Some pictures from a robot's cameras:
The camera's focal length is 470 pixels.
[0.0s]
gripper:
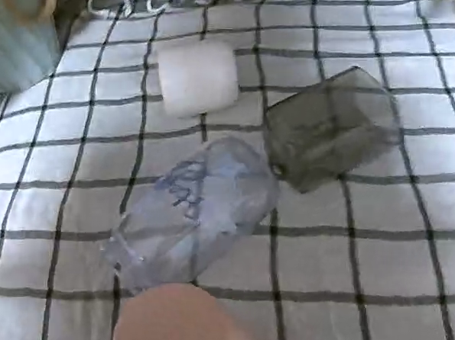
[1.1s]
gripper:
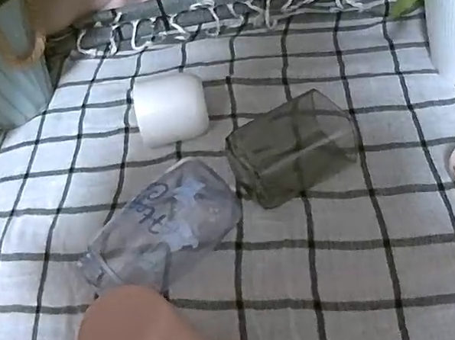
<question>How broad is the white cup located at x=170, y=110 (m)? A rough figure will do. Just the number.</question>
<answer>0.07</answer>
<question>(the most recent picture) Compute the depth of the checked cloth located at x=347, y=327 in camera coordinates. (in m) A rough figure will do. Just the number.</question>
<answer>0.33</answer>
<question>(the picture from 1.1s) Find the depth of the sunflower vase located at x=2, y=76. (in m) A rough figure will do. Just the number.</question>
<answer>0.46</answer>
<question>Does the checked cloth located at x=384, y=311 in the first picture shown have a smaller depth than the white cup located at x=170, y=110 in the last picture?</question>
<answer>Yep</answer>
